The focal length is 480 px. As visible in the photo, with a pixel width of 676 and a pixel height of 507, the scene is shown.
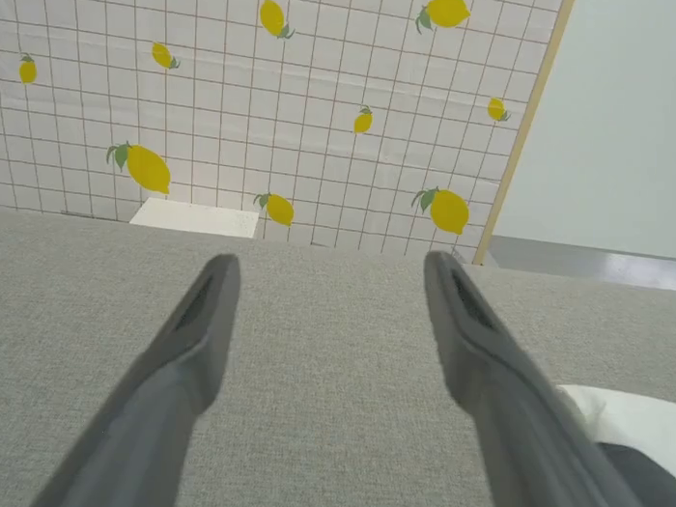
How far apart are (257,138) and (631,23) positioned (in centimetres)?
80.1

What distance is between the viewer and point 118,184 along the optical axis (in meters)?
0.91

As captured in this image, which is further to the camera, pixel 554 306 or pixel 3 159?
pixel 3 159

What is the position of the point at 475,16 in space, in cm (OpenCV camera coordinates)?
(22.9, -39.7, 78.9)

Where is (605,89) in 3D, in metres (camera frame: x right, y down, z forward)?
(0.581, -0.358, 1.040)

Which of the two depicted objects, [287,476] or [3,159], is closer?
[287,476]

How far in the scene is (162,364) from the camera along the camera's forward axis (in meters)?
0.08

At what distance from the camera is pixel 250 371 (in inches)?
11.21

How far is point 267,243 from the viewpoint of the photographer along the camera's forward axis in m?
0.43

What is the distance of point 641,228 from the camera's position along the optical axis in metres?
1.23

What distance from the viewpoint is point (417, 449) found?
25.6 centimetres

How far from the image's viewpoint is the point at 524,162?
3.667 feet

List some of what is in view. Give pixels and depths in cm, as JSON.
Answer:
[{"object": "lemon-patterned tiled wall", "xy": [180, 78], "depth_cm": 81.4}]

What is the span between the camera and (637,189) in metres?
1.17

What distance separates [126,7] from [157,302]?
2.142 feet

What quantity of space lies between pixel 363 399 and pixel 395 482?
5.2 cm

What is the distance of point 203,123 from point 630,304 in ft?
2.36

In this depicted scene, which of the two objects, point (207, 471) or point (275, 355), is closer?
point (207, 471)
